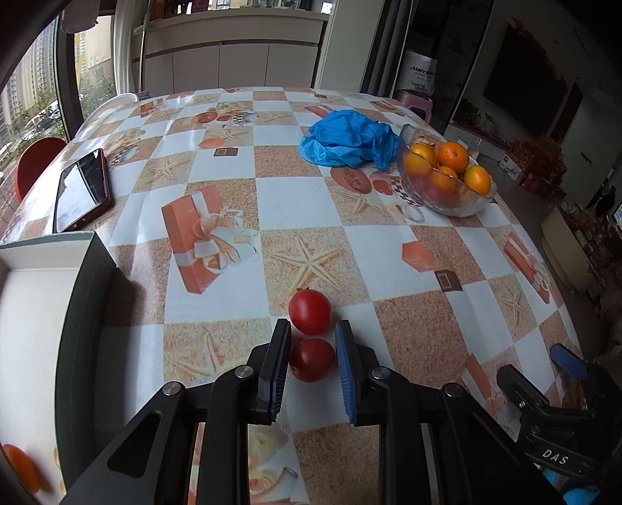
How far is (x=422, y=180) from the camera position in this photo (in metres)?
0.20

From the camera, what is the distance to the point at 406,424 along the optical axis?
2.05 inches

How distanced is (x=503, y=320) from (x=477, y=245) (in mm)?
86

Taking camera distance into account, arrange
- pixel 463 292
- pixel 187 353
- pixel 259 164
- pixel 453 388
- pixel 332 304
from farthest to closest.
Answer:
pixel 259 164
pixel 463 292
pixel 332 304
pixel 187 353
pixel 453 388

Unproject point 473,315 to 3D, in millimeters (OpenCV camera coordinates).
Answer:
(126, 40, 157)

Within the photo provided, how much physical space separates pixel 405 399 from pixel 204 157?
26.2cm

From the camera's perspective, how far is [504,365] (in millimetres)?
134

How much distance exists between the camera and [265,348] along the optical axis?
0.308 feet

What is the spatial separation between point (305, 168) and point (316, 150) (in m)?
0.03

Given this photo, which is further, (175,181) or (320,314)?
(175,181)

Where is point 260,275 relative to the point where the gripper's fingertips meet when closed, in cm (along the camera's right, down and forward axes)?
(-3.3, -2.9, 1.7)

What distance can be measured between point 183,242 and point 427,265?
186mm

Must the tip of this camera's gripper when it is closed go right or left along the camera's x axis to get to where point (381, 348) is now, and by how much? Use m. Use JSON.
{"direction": "right", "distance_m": 0.040}

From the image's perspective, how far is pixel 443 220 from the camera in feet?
0.73

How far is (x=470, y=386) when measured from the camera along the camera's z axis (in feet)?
0.40

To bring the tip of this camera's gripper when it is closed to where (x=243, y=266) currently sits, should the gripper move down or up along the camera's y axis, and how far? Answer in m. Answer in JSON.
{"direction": "up", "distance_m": 0.034}

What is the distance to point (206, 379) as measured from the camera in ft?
0.35

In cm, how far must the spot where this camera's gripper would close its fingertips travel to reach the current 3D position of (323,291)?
2.7

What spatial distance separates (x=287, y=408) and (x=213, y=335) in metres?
0.06

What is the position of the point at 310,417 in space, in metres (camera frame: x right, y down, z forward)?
(-0.002, 0.077, 0.104)

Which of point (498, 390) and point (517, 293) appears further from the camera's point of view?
point (517, 293)

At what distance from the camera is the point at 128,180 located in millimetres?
184

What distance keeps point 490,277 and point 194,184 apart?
289mm

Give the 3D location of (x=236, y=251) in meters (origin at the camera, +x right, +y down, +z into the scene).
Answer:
(-0.052, -0.010, 0.155)

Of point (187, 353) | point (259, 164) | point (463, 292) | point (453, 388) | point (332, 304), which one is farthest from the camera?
point (259, 164)

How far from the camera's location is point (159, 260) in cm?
14.0

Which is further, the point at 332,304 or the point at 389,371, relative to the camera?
the point at 332,304
